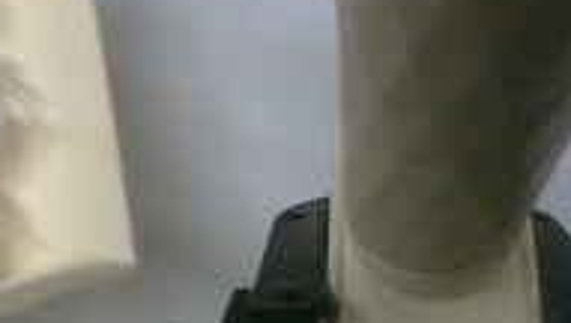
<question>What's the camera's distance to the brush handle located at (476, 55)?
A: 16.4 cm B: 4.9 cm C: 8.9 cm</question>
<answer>B: 4.9 cm</answer>
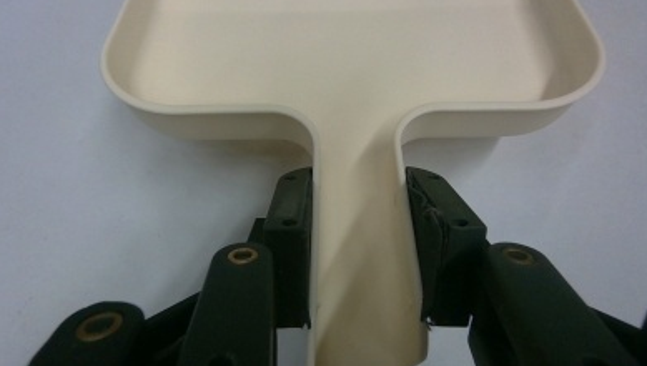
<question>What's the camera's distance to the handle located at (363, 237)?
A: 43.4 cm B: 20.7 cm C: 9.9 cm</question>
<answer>C: 9.9 cm</answer>
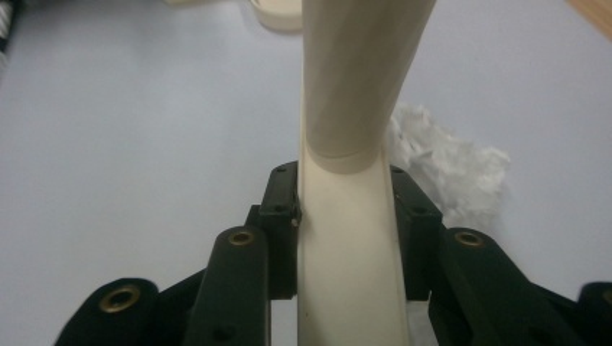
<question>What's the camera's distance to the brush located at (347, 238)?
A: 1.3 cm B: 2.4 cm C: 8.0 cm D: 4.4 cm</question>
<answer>C: 8.0 cm</answer>
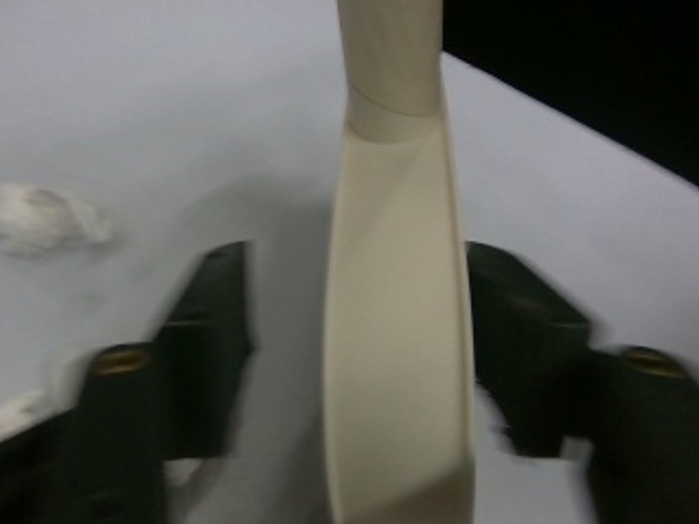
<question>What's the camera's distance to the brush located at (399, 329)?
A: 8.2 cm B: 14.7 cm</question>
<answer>A: 8.2 cm</answer>
